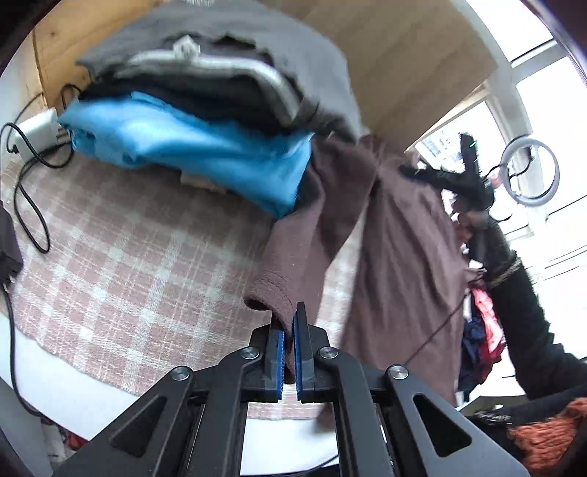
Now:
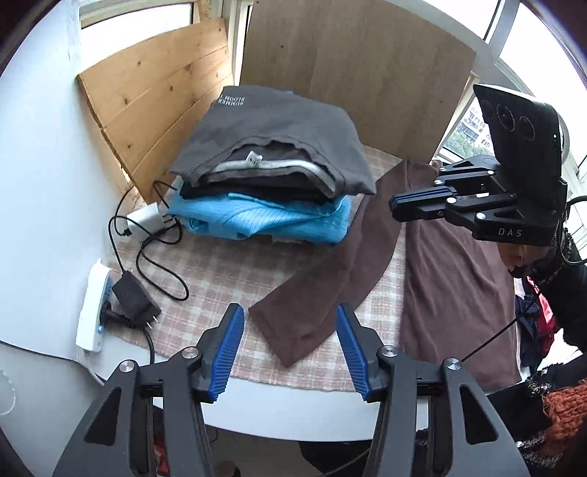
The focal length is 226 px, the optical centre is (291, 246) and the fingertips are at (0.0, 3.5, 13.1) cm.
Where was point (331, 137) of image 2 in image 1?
[312, 60]
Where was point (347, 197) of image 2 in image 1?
[311, 139]
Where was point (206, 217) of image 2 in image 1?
[93, 125]
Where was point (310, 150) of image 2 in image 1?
[277, 57]
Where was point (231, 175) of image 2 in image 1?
[148, 70]
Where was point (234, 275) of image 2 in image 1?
[116, 225]
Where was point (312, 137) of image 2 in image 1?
[284, 49]
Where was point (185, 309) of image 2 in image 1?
[48, 268]
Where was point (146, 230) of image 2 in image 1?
[30, 146]
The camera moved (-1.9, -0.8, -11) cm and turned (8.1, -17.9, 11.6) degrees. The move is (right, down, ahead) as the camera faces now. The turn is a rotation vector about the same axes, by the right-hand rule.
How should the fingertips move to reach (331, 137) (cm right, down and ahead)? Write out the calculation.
In image 1: (312, 60)
Lens distortion: too large to triangulate
Depth by eye ≈ 28.0 cm
Right of the camera ≈ 5.5 cm
Down from the camera ≈ -15.1 cm
From the fingertips = (right, down, depth) - fingertips = (5.5, -15.1, 28.0) - (0.0, 3.5, 13.1) = (5.5, -18.6, 14.9) cm
Between the fingers? no
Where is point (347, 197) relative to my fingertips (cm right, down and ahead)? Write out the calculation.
In image 1: (311, 139)
Lens distortion: too large to triangulate
Depth by eye ≈ 32.3 cm
Right of the camera ≈ 8.3 cm
Down from the camera ≈ -7.3 cm
From the fingertips = (right, down, depth) - fingertips = (8.3, -7.3, 32.3) - (0.0, 3.5, 13.1) = (8.3, -10.8, 19.2) cm
Between the fingers? no
